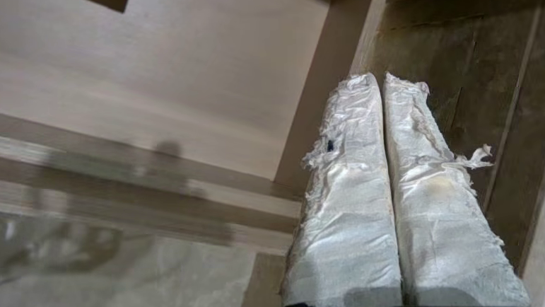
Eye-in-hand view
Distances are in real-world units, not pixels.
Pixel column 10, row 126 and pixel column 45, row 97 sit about 60 mm from each other.
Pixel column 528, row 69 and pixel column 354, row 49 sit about 198 mm from each other.
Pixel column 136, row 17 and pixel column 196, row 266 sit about 514 mm from each other.
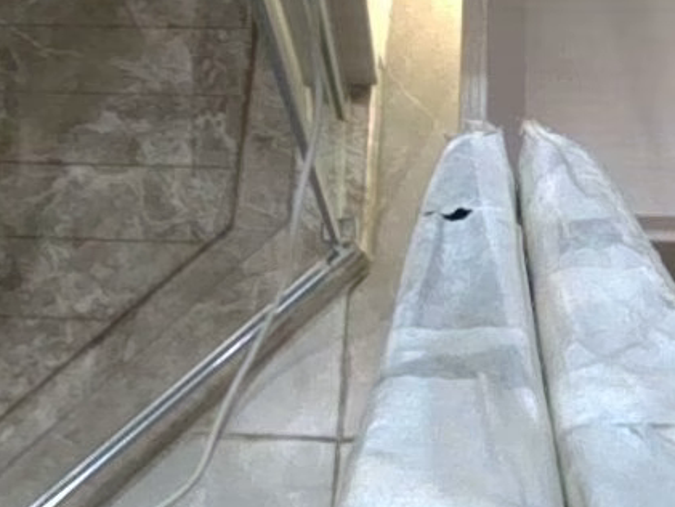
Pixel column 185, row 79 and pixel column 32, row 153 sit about 169 mm from each other.
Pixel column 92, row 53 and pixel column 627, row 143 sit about 597 mm from each other.
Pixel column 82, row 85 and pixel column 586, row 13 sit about 542 mm from each other.
